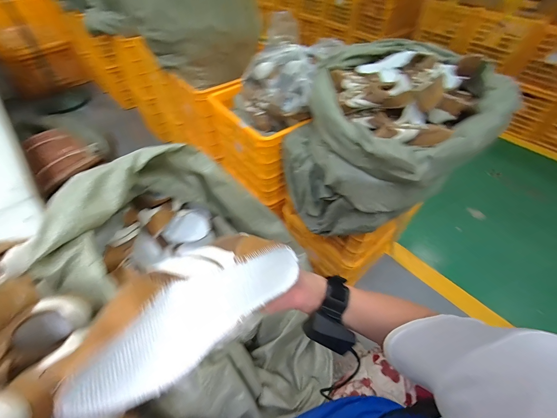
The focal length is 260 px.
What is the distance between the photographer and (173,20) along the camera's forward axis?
1079mm

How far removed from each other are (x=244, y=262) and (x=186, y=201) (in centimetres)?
47.1

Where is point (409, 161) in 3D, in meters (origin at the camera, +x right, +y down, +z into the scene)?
(0.295, -0.107, 0.577)

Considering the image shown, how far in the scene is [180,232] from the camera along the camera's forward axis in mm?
660

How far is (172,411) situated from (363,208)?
0.594 m

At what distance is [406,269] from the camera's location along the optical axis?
1398mm

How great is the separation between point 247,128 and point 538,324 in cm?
144.1

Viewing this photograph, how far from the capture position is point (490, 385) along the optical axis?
17.7 centimetres

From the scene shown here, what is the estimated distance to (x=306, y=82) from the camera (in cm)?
89.7

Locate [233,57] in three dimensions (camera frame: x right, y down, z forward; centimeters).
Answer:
(-20.6, -69.6, 118.0)

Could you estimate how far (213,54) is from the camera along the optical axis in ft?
3.842

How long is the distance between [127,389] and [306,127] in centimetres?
78.7

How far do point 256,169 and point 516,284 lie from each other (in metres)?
1.128

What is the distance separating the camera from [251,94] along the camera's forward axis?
3.351ft

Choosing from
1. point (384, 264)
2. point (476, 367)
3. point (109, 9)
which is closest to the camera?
point (476, 367)

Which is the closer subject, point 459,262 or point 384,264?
point 459,262

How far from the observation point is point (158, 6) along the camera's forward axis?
1.050 meters

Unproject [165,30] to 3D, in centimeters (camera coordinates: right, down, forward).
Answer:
(-49.0, -77.3, 111.0)

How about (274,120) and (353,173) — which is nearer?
(353,173)

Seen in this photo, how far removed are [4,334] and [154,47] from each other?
128.6cm

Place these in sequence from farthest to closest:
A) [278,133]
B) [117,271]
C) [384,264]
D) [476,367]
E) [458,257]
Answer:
1. [384,264]
2. [458,257]
3. [278,133]
4. [117,271]
5. [476,367]

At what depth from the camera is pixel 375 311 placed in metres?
0.367

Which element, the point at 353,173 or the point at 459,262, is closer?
the point at 353,173
